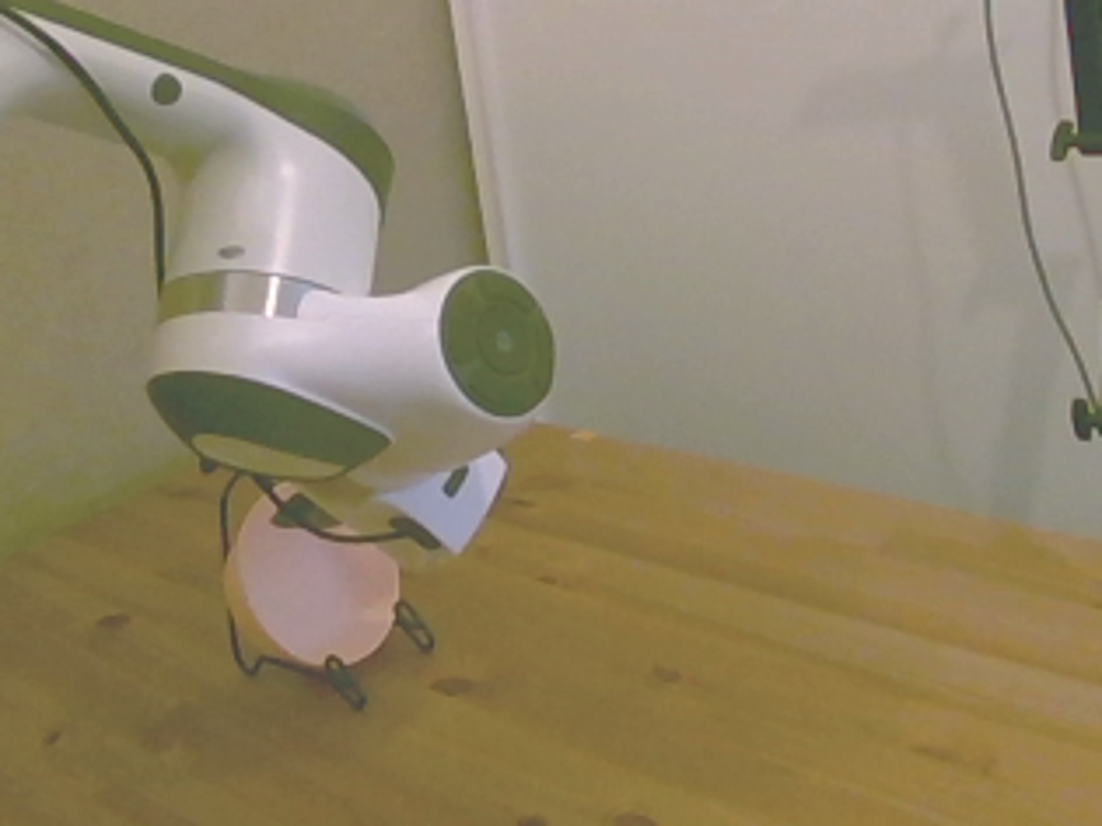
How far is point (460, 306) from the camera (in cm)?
60.6
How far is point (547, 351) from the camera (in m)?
0.633
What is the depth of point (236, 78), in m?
0.622
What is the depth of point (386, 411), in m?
0.609
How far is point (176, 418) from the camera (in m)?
0.601
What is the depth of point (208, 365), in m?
0.585
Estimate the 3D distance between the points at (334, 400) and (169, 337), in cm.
7.7
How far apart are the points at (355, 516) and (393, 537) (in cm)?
2.6
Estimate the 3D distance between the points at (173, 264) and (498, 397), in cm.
16.1
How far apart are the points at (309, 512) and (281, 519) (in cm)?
3.9
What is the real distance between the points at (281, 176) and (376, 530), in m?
0.264
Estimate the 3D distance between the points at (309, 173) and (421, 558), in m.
0.274
